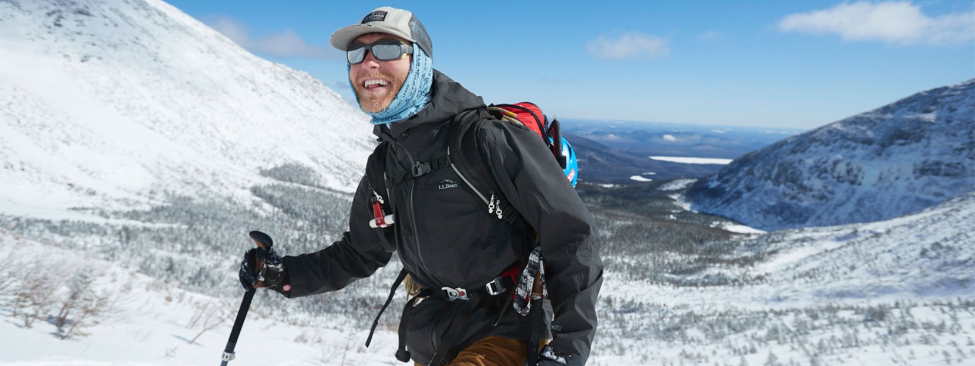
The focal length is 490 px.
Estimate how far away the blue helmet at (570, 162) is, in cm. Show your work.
Opposite edges: (567, 140), (573, 187)
Real span ≈ 27.5 cm
Span in the image = √((573 - 567)² + (187 - 140)²) = 47 px
Distance from the camera = focal length × real span / span in the image = 490 × 27.5 / 47 = 286.7 cm
